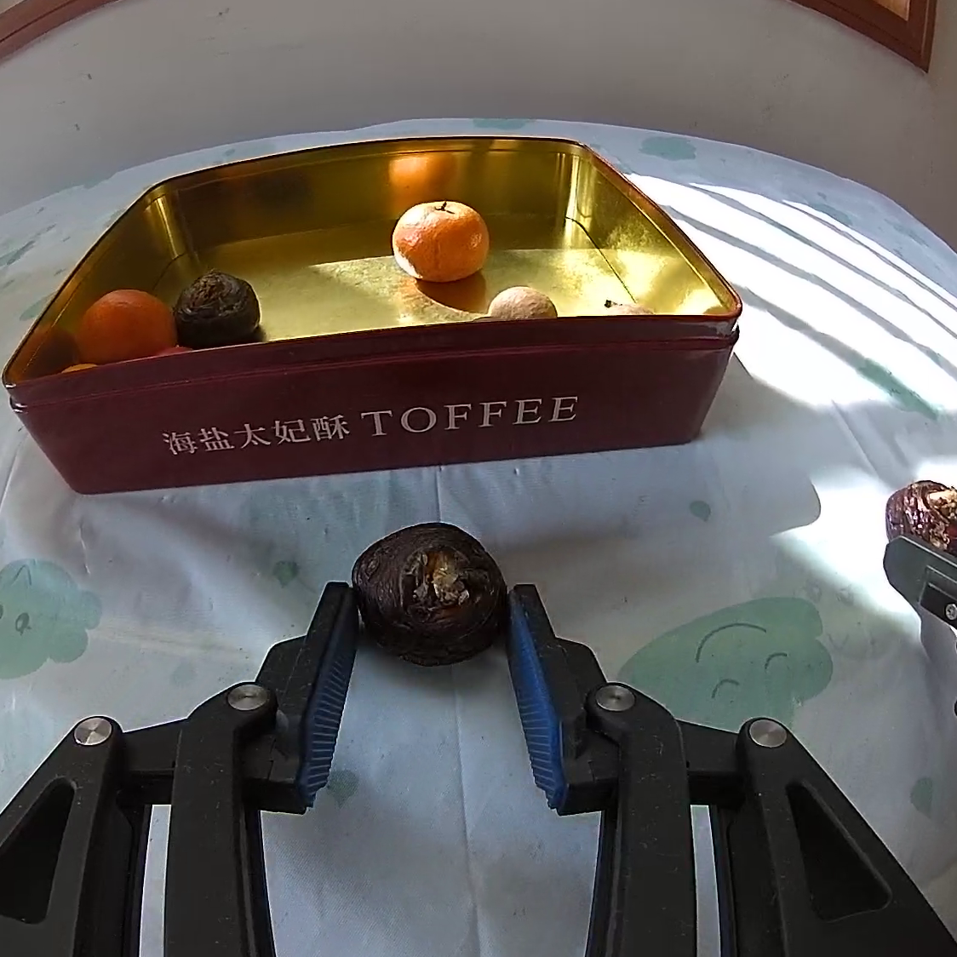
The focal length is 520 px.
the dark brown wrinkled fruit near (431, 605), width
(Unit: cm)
Roughly 3.3 centimeters.
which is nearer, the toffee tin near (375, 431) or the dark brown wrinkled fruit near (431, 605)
The dark brown wrinkled fruit.
